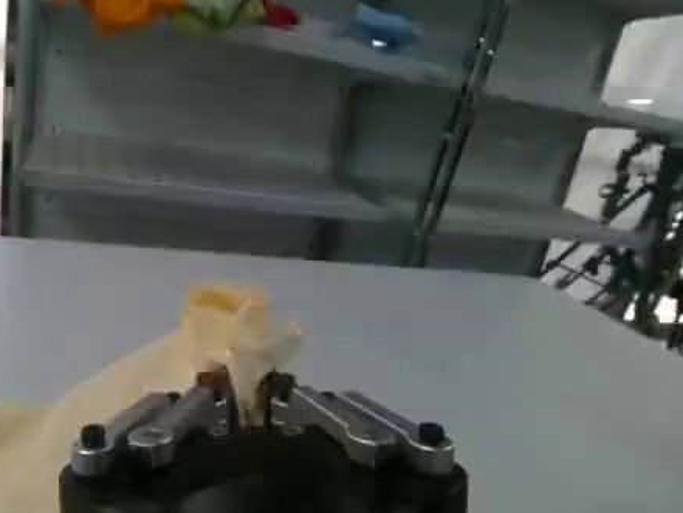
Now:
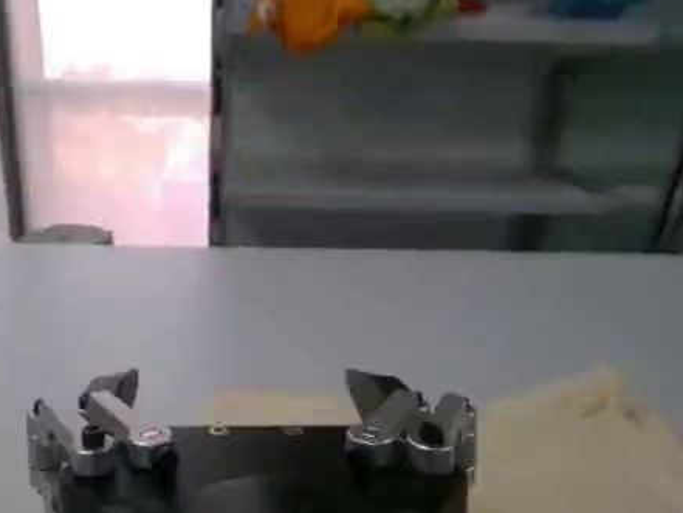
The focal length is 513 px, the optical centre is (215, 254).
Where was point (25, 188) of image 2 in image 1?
out of view
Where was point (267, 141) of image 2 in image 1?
[82, 119]
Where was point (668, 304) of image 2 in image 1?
[373, 314]
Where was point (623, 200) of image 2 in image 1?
[390, 212]
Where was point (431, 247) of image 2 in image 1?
[238, 240]
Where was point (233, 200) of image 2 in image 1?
[30, 178]
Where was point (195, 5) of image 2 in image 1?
out of view
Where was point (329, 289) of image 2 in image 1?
[68, 288]
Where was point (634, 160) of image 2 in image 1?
[407, 178]
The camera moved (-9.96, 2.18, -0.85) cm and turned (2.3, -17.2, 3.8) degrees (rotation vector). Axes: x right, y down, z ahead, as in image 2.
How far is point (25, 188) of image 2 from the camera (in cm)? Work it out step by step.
Same point in image 1: out of view, so can't triangulate
Estimated depth ≈ 172.9 cm
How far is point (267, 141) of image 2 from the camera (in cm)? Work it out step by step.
Same point in image 1: (82, 119)
Lens distortion: small
Corrected for the turn = (82, 119) rotated by (-2.3, 17.2, -3.8) degrees = (232, 149)
Shift in x = 232 - 267 = -35 px
Pixels from centre = 232 - 215 = 17 px
Depth = (focal length × move right - pixels from centre × move ahead) / shift = (513 × (-9.96) - 17 × (-0.85)) / (-35) = (-5109.48 - (-14.45)) / (-35) = -5095.03 / (-35) = 145.6 cm
